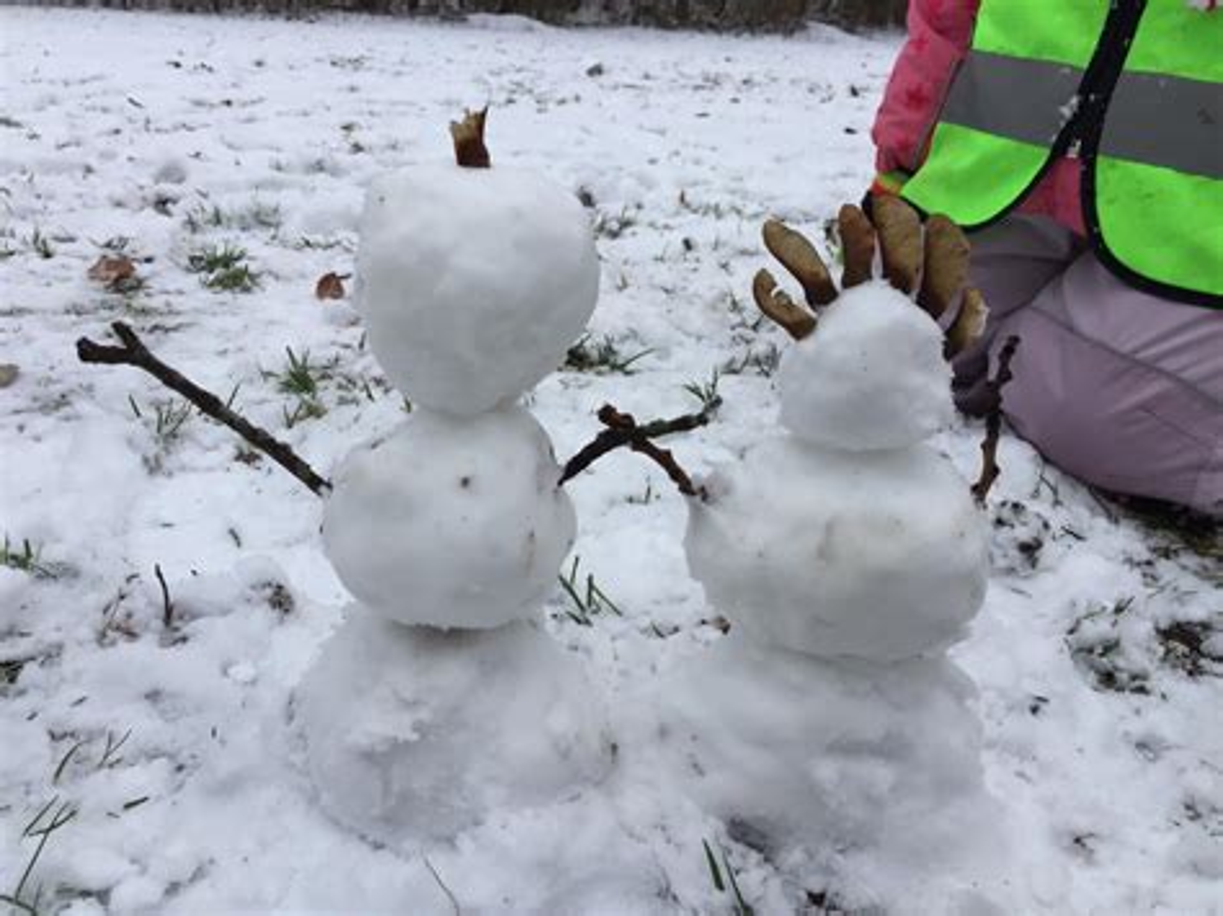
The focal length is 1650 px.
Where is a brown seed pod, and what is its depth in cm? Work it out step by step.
Location: (943, 267)
Endpoints: (937, 318), (945, 218)
Size in the image = sqrt((945 - 937)^2 + (318 - 218)^2) = 100 px
True size: about 3.8 cm
Depth = focal length * true size / size in the image = 1650 * 3.8 / 100 = 62.7 cm
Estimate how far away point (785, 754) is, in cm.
66.5
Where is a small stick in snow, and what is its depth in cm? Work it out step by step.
Location: (199, 401)
Endpoints: (81, 339), (328, 483)
Size in the image = sqrt((328 - 81)^2 + (483 - 339)^2) = 286 px
True size: about 10.7 cm
Depth = focal length * true size / size in the image = 1650 * 10.7 / 286 = 61.7 cm
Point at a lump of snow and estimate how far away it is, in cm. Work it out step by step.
Location: (829, 752)
Endpoints: (661, 710), (986, 796)
Size in the image = sqrt((986 - 661)^2 + (796 - 710)^2) = 336 px
True size: about 13.6 cm
Depth = focal length * true size / size in the image = 1650 * 13.6 / 336 = 66.8 cm
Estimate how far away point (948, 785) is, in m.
0.676
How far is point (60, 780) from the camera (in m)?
0.702
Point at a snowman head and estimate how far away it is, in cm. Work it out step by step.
Location: (473, 277)
Endpoints: (463, 414), (481, 114)
Size in the image = sqrt((481 - 463)^2 + (414 - 114)^2) = 301 px
True size: about 11.0 cm
Depth = focal length * true size / size in the image = 1650 * 11.0 / 301 = 60.3 cm
